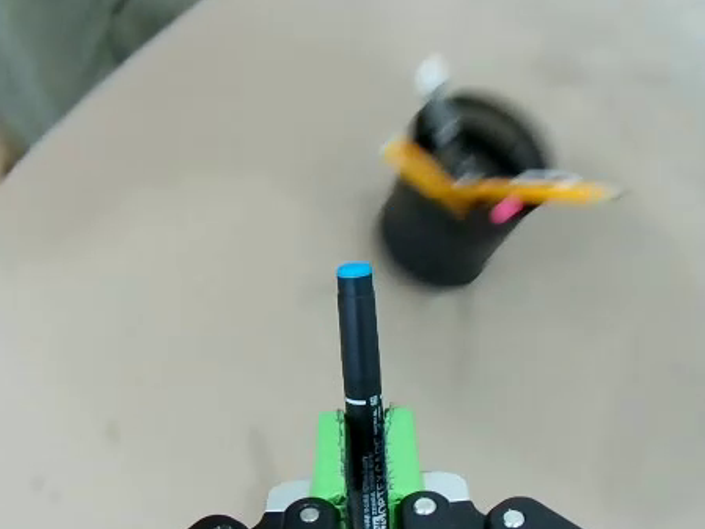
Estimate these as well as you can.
depth of the marker near (360, 429)
A rough figure will do. Say it as you would aloud.
Thirteen centimetres.
distance from camera to the spot at (66, 303)? A rough figure will do. Say it as you would aloud.
Thirty-three centimetres.
Checking: how far is the holder near (438, 242) from my camera right now? A rough figure will do. Say it as you would aloud.
Thirty-two centimetres.
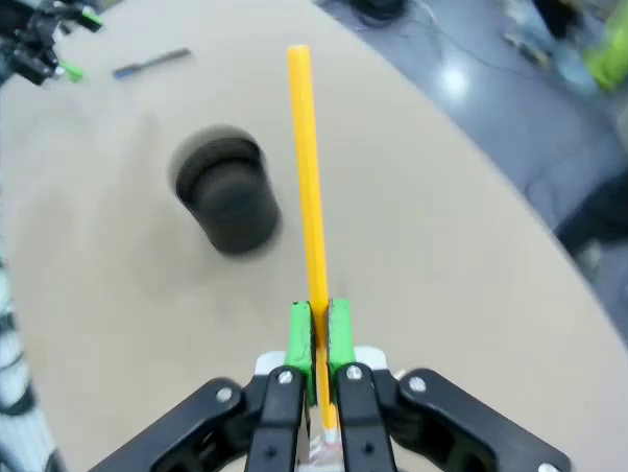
depth of the spot at (469, 145)
A rough figure will do. Say it as you would aloud.
Forty-two centimetres.
distance from camera to the spot at (208, 293)? A rough figure will do. Say it as you would aloud.
Thirty-six centimetres.
Checking: how far is the spot at (469, 2) from my camera right now? A rough figure will do. Say it as you would aloud.
One hundred ninety centimetres.
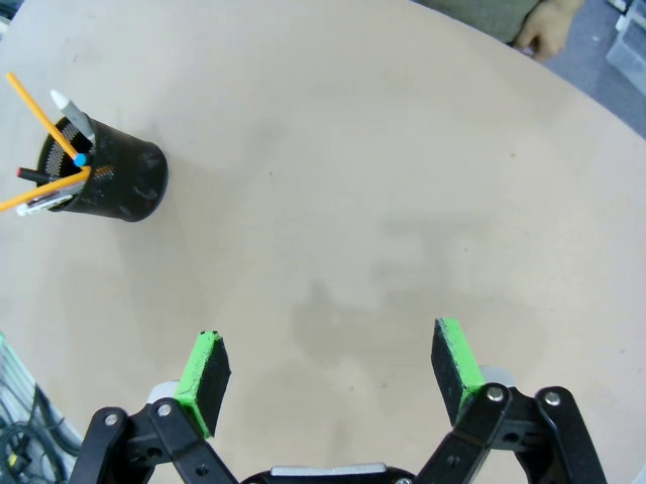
depth of the holder near (126, 186)
A rough figure will do. Say it as you would aloud.
Twenty-seven centimetres.
distance from camera to the spot at (347, 149)? A rough figure will do. Say it as you would aloud.
Twenty-nine centimetres.
Checking: how far is the spot at (121, 359) from my camera right now? A rough figure will do. Say it as you would aloud.
Thirty-three centimetres.
